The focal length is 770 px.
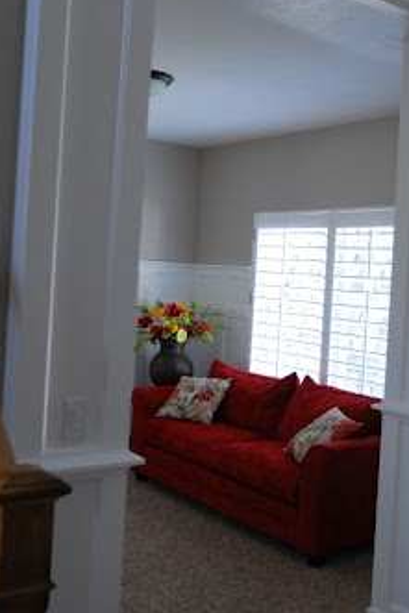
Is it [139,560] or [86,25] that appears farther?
[139,560]

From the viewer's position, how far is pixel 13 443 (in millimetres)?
2013

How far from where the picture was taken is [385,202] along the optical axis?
5.45 m

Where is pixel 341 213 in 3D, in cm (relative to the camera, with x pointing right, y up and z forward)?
(104, 71, 581)

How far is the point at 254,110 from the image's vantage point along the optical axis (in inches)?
216

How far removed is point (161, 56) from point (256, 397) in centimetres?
245

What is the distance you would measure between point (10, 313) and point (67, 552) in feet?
2.17

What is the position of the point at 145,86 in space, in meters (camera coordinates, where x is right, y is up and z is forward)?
(-0.17, 0.62, 2.15)

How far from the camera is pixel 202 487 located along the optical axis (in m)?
4.87

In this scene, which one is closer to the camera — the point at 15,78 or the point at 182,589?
the point at 15,78

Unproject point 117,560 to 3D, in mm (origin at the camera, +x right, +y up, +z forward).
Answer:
(-240, -702, 2235)

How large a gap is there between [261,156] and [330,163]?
2.90ft

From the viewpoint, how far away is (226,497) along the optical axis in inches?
184

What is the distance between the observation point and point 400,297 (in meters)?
3.33

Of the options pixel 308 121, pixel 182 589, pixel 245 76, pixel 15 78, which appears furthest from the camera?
pixel 308 121

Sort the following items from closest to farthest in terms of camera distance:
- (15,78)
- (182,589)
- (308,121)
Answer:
(15,78), (182,589), (308,121)

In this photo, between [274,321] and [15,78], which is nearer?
[15,78]

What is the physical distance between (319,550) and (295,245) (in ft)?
9.10

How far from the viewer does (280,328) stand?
6311mm

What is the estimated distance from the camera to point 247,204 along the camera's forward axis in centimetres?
679

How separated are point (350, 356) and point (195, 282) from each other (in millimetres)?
2182

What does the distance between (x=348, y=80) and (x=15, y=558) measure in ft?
12.4

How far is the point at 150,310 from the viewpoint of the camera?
6680 millimetres
